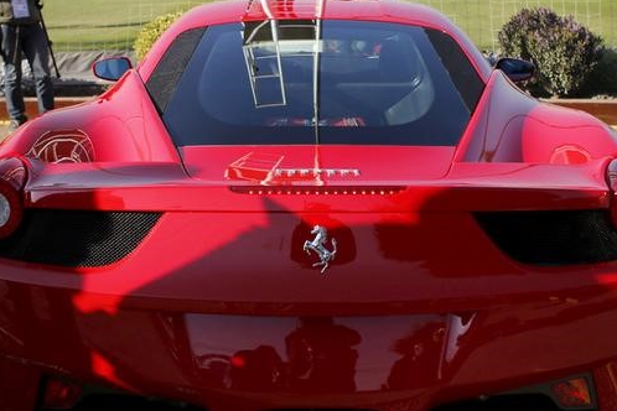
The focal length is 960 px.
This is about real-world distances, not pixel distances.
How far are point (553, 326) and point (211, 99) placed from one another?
4.60 ft

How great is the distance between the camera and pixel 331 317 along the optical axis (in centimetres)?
225

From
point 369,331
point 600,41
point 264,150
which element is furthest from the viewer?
point 600,41

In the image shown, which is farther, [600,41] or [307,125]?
[600,41]

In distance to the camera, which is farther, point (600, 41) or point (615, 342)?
point (600, 41)

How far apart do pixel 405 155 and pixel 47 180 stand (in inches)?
38.2

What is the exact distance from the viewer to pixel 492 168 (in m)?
2.56

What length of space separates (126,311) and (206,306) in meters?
0.20

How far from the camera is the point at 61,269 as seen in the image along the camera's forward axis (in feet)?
7.84

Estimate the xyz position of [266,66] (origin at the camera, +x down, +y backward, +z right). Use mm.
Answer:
(-497, -3435, -148)

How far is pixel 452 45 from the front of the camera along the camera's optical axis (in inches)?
143

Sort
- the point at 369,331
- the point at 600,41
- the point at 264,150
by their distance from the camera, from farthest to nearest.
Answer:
the point at 600,41
the point at 264,150
the point at 369,331

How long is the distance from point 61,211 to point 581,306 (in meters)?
1.30

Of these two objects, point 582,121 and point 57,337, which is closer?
point 57,337

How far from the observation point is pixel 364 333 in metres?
2.27

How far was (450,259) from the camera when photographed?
7.55 ft

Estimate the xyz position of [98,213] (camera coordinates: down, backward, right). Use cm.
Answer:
(2, -240, -52)

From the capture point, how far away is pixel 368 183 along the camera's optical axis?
2.35 m

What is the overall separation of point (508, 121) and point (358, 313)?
3.43 feet

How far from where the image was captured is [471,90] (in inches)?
128

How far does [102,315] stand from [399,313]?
2.34 ft

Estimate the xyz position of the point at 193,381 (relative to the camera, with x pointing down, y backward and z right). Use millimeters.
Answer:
(419, -2295, -272)

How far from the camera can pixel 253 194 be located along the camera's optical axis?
2.32m
